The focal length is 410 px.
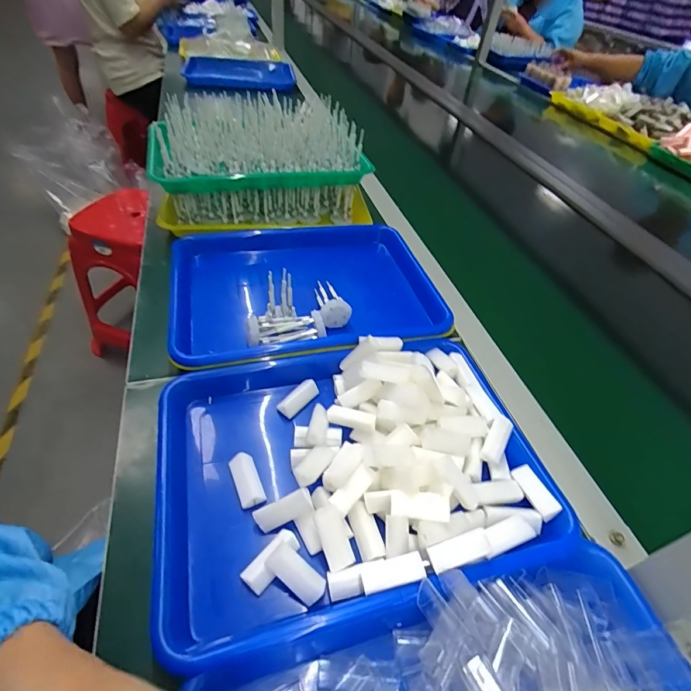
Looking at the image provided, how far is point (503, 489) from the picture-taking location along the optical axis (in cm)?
36.7

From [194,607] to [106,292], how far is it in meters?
1.188

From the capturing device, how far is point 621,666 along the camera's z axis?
27.1cm

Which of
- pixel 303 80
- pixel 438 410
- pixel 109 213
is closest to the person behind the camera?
pixel 438 410

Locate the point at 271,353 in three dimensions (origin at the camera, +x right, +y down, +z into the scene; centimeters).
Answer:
(-8.0, 0.9, 44.3)

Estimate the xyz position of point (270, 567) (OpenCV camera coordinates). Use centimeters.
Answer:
(-5.5, 16.5, 30.3)

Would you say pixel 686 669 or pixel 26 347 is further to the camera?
pixel 26 347

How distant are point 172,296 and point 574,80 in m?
1.555

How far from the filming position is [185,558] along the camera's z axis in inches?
12.38

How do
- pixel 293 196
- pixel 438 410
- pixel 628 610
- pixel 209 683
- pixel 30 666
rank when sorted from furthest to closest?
pixel 293 196 → pixel 438 410 → pixel 628 610 → pixel 209 683 → pixel 30 666

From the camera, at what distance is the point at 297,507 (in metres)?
0.334

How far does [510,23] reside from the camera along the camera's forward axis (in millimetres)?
1674

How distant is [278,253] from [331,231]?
8.5 centimetres

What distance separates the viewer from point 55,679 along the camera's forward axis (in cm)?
19.3

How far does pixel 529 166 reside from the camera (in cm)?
164.4

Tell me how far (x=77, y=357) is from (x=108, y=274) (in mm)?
335

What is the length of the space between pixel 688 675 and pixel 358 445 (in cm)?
26.6

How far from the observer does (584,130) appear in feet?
4.153

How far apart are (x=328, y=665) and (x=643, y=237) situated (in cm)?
177.0

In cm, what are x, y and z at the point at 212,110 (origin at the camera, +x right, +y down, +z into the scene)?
(-21.8, -38.5, 66.9)

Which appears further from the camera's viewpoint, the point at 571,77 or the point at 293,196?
the point at 571,77

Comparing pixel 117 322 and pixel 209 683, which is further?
pixel 117 322

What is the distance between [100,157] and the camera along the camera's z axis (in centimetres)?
160.5
